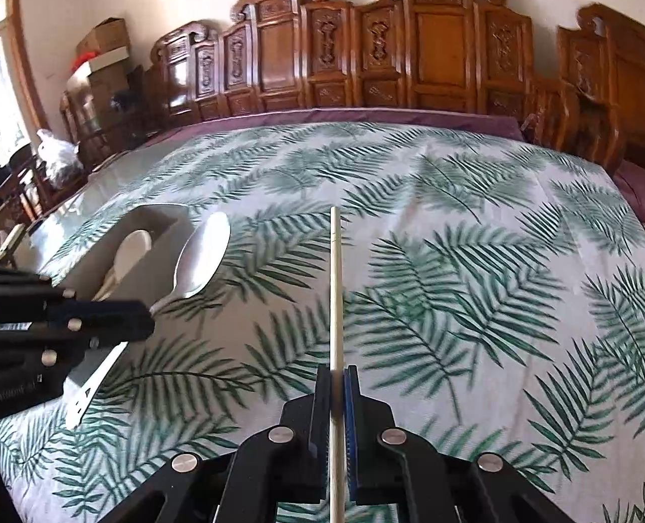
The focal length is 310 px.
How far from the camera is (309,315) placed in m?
0.236

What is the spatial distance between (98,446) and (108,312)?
14.4cm

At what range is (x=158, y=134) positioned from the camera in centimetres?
160.9

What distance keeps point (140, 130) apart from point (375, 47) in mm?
1490

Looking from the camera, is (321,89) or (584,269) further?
(321,89)

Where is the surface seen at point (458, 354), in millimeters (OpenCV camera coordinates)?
(93, 62, 190)

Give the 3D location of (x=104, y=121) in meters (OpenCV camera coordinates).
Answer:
(-1.347, -0.921, 1.425)

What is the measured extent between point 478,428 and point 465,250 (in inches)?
6.53

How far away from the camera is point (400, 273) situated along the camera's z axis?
25.5 cm

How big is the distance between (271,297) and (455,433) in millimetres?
177

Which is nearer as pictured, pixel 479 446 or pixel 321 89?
pixel 479 446

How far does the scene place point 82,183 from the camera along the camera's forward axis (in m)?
1.380

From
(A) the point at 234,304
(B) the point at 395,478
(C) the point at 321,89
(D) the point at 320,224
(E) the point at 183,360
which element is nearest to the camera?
(B) the point at 395,478

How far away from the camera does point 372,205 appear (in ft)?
1.123

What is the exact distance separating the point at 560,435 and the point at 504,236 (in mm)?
201

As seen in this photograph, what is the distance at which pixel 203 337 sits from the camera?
0.772 ft

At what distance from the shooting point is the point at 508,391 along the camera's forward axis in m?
0.160

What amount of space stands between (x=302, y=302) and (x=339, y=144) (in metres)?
0.354

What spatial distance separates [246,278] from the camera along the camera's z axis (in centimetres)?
28.1

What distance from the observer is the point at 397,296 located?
237 millimetres

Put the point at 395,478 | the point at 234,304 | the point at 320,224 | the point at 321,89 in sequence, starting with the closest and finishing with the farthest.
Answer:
1. the point at 395,478
2. the point at 234,304
3. the point at 320,224
4. the point at 321,89

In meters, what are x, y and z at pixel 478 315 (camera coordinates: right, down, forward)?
(0.118, 0.038, 0.211)

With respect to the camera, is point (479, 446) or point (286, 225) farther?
point (286, 225)
